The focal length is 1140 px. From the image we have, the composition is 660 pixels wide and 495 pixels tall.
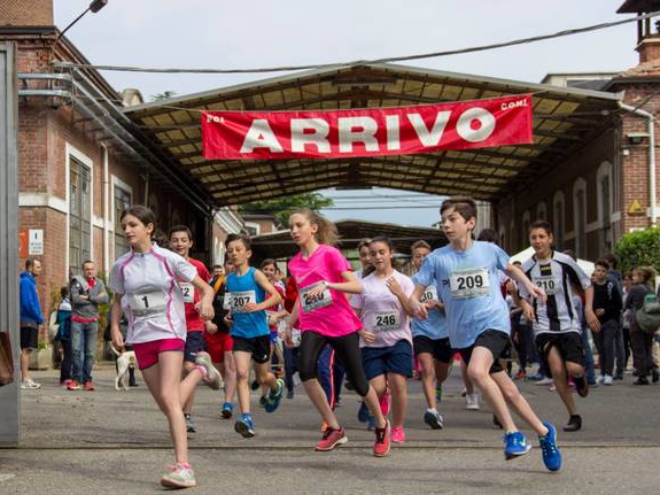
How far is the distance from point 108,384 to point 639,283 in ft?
26.7

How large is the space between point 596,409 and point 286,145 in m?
12.7

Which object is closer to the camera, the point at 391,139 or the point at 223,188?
the point at 391,139

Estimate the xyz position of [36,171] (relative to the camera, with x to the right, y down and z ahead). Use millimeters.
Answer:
(-5746, -1481, 22231)

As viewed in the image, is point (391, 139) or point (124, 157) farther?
point (124, 157)

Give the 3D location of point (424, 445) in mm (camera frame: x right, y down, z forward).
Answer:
(736, 1544, 8891)

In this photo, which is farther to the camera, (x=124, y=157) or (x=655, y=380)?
(x=124, y=157)

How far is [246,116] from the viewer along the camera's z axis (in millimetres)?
23359

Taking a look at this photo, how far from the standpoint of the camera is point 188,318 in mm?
10085

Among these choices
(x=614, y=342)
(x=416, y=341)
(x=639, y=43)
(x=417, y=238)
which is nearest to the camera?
(x=416, y=341)

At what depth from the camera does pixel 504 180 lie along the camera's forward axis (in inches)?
1554

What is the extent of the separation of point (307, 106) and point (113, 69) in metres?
8.19

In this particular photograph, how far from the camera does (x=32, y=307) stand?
1550cm

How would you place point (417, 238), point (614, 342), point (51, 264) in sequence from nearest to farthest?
1. point (614, 342)
2. point (51, 264)
3. point (417, 238)

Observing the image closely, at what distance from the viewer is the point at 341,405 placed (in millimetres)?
12969

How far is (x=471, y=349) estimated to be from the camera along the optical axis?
25.3ft

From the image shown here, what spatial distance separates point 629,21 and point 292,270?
7.55 meters

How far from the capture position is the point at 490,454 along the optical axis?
27.2 ft

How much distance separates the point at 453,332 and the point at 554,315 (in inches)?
95.6

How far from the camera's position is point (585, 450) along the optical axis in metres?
8.44

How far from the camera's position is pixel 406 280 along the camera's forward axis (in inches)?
387

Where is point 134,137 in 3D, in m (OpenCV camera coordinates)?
(-4.73, -2.67, 27.54)

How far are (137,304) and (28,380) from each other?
9.34 metres
